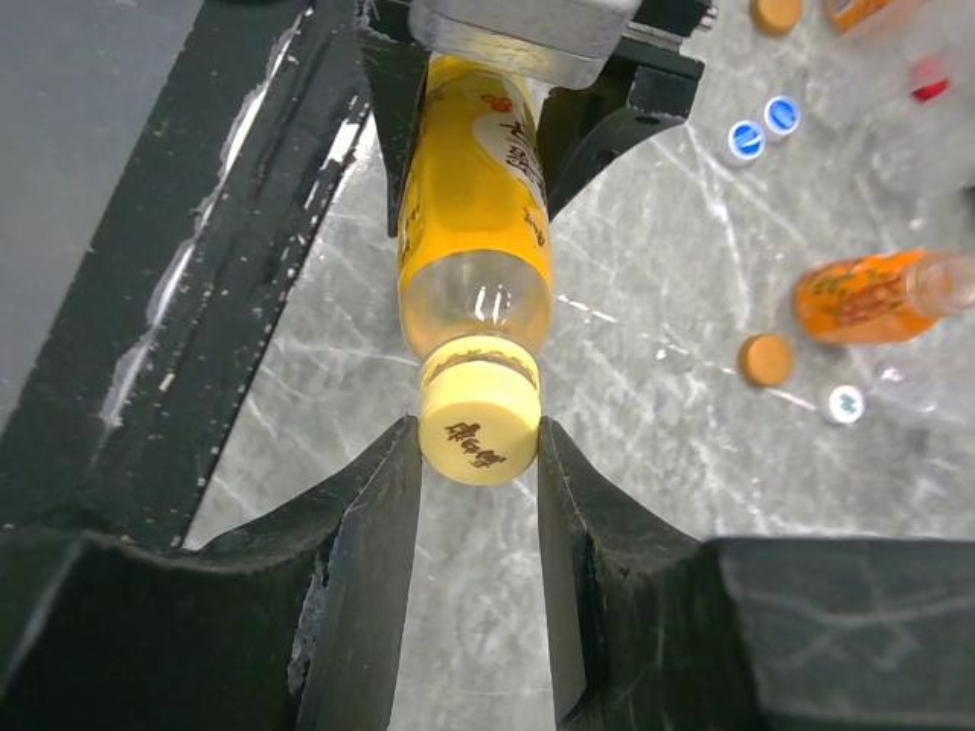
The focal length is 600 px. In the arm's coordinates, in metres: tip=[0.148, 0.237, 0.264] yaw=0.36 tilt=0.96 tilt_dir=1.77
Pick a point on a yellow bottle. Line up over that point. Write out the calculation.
Yellow bottle: at (476, 262)
Going straight down, the gripper lands at: (477, 436)
Gap right in the picture: about 0.001 m
Gap up in the picture: about 0.046 m
Picture right, in the arm's axes = (cos(yaw), sin(yaw)) = (cos(0.36), sin(0.36)) = (0.936, 0.352)
Picture up, in the arm's axes = (-sin(yaw), cos(yaw)) = (-0.352, 0.936)
Move = gap right * picture right + gap up * picture up = 0.001 * (0.936, 0.352) + 0.046 * (-0.352, 0.936) = (-0.015, 0.043) m
Target = tip + move = (0.148, 0.237) + (-0.015, 0.043) = (0.133, 0.280) m
Length of the move = sqrt((-0.015)^2 + 0.043^2) = 0.046 m
Lined up already (within 0.02 m)? 0.046 >= 0.02, so no
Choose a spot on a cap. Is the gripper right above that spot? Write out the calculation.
Cap: at (479, 381)
Going straight down, the gripper lands at: (477, 436)
Gap right in the picture: about -0.001 m
Gap up in the picture: about 0.013 m
Picture right, in the arm's axes = (cos(yaw), sin(yaw)) = (cos(0.36), sin(0.36)) = (0.936, 0.352)
Picture up, in the arm's axes = (-sin(yaw), cos(yaw)) = (-0.352, 0.936)
Move = gap right * picture right + gap up * picture up = -0.001 * (0.936, 0.352) + 0.013 * (-0.352, 0.936) = (-0.006, 0.012) m
Target = tip + move = (0.148, 0.237) + (-0.006, 0.012) = (0.142, 0.249) m
Length of the move = sqrt((-0.006)^2 + 0.012^2) = 0.013 m
Lined up (within 0.02 m)? 0.013 < 0.02, so yes
